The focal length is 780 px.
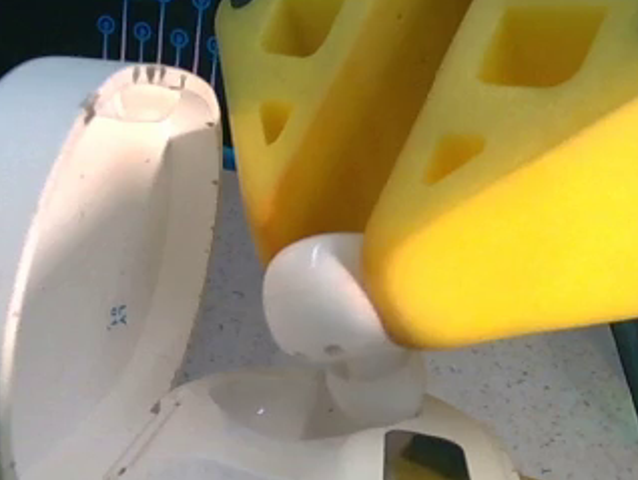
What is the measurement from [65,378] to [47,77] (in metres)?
0.025

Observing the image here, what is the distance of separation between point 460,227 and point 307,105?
0.99 inches

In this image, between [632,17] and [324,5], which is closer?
[632,17]

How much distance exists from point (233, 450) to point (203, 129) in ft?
0.124

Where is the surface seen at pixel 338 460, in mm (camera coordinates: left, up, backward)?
(-2, -20, -71)

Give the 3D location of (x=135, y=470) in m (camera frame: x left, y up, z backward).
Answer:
(0.015, -0.019, -0.065)

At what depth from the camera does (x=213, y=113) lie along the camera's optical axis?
0.298 ft

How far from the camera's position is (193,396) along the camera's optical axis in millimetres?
80

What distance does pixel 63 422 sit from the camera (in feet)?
0.212

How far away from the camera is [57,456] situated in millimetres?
63

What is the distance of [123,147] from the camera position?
7.2 cm

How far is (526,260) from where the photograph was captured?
0.076 meters

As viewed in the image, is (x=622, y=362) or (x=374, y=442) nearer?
(x=374, y=442)

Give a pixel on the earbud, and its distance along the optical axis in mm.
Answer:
(313,300), 76 mm

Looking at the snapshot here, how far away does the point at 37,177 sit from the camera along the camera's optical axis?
0.052 metres

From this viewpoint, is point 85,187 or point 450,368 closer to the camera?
point 85,187

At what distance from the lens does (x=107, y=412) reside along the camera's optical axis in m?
0.075
